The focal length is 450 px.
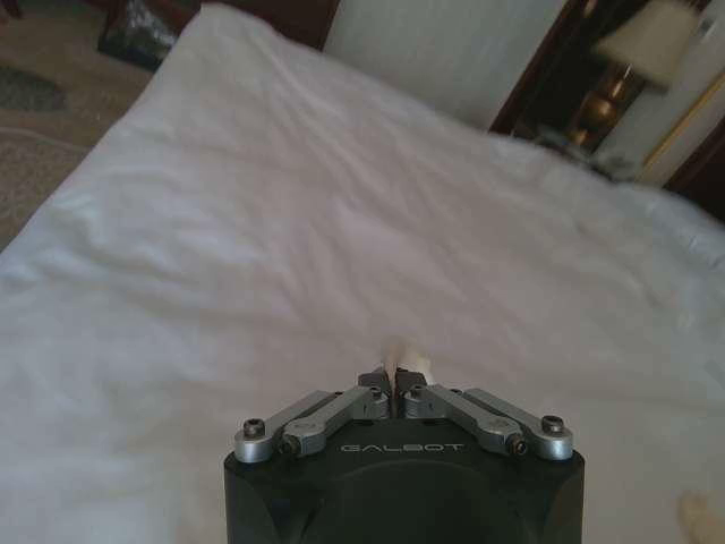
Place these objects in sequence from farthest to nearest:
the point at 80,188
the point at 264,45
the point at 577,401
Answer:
the point at 264,45 → the point at 577,401 → the point at 80,188

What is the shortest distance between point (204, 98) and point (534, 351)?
26.02 inches

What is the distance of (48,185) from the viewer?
4.424 feet

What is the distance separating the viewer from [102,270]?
38.7 cm

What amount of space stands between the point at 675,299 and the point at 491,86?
3026mm

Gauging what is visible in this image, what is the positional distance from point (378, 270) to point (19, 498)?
1.353 feet

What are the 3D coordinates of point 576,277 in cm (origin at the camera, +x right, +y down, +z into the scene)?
(40.8, -0.2, 85.9)

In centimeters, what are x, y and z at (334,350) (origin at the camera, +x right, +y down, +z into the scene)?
(-2.9, 7.2, 43.9)

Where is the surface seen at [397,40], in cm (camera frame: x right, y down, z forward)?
(23.2, -170.8, 319.1)

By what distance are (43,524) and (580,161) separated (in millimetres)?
2360

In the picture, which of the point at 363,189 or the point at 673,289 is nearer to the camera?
the point at 363,189

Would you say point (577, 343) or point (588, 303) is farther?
point (588, 303)

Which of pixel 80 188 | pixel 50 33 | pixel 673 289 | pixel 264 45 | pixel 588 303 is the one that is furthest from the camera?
pixel 50 33

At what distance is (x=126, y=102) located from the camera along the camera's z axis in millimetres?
1942

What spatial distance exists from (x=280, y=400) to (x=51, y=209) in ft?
1.003

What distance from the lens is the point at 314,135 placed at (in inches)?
33.15

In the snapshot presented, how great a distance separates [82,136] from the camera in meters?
1.620

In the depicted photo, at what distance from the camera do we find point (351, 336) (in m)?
0.466

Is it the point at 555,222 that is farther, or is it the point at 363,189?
the point at 555,222

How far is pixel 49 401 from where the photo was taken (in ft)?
0.930

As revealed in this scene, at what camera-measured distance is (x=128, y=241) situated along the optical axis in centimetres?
42.9

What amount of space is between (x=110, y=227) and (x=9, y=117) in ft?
5.074

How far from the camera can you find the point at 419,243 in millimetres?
658
